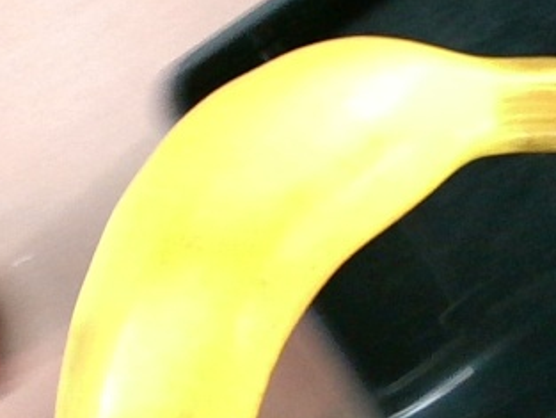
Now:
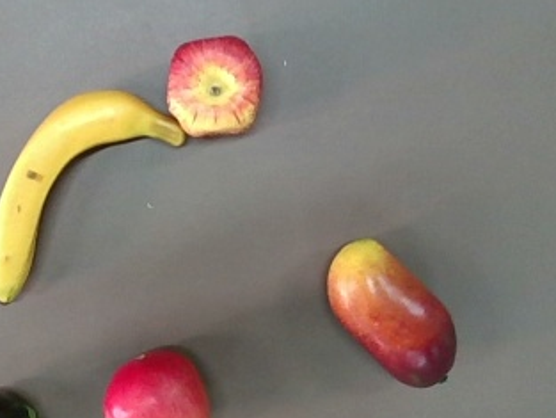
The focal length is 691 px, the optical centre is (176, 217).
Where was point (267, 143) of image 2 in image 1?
[46, 385]
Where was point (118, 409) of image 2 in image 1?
out of view
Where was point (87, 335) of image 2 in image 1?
out of view
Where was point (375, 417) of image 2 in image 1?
out of view
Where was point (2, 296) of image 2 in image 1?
out of view
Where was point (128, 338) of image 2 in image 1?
out of view
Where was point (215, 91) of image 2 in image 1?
out of view
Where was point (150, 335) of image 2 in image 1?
out of view
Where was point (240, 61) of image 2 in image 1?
out of view
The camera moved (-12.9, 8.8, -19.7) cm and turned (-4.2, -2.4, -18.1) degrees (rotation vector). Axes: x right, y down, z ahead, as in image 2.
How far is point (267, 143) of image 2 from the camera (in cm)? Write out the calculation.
In image 1: (46, 385)
Lens distortion: small
With the camera's turn undone = (46, 385) rotated by (4.2, 2.4, 18.1) degrees = (40, 289)
Shift in x = 40 - 267 = -227 px
Pixels from centre = 40 - 176 = -136 px
Depth = (focal length × move right - pixels from centre × move ahead) / shift = (691 × (-12.9) - (-136) × (-19.7)) / (-227) = (-8913.9 - 2679.2) / (-227) = -11593.1 / (-227) = 51.1 cm
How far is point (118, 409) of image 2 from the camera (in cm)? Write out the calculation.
In image 1: out of view, so can't triangulate
Depth by eye ≈ 49.4 cm
